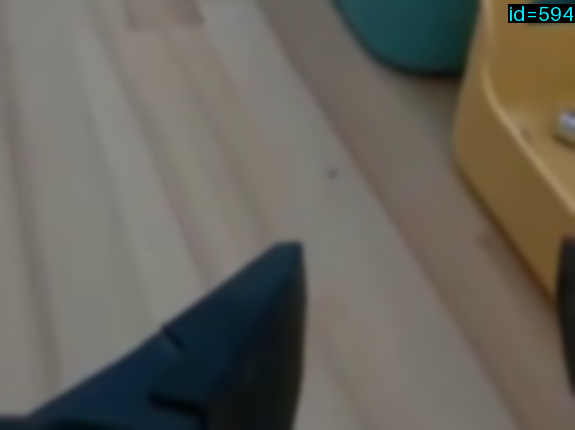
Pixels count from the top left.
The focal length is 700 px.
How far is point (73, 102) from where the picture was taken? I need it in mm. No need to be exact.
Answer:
210 mm
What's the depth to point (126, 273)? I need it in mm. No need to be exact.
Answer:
174 mm
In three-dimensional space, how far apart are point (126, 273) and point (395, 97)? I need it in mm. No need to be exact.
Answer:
111 mm
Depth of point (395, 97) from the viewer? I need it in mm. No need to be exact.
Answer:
236 mm
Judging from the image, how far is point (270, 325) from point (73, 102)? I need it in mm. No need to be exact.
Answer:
148 mm
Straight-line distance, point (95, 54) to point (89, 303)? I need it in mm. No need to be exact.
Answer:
93 mm
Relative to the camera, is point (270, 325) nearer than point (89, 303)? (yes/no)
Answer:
yes
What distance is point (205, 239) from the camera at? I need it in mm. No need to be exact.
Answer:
185 mm
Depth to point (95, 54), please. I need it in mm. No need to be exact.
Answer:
226 mm
